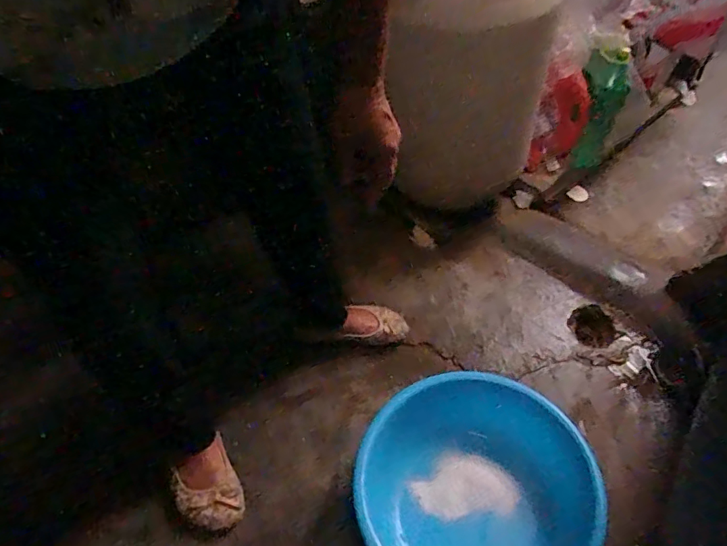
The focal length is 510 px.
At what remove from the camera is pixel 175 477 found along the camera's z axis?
2.747 feet

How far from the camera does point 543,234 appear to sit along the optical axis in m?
1.256

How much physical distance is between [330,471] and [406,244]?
53.0 cm

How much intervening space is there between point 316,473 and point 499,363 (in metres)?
0.417

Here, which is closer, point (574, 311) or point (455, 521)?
point (455, 521)

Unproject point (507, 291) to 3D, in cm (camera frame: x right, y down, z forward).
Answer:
(33.5, 4.4, 114.7)

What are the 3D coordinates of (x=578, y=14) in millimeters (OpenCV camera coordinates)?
(507, -606, 1157)

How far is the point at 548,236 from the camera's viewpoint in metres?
1.255

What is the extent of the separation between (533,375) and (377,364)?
32.9 cm

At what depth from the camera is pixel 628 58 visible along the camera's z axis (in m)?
1.179

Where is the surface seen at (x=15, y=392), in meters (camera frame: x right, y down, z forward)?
(-0.488, 0.170, 0.787)

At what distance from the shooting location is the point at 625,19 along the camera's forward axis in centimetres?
121.8

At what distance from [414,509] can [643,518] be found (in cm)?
43.0

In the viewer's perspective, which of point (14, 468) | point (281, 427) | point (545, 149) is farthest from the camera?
point (545, 149)

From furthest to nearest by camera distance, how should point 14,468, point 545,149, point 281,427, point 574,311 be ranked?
point 545,149, point 574,311, point 281,427, point 14,468

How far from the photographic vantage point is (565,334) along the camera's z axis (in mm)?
1068

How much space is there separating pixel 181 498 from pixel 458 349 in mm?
571

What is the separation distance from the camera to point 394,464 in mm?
875

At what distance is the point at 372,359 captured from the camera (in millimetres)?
1022

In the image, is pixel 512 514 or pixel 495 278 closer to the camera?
pixel 512 514

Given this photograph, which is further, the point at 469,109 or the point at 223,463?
the point at 469,109

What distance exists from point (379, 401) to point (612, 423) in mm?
463

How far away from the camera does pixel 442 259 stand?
3.925ft
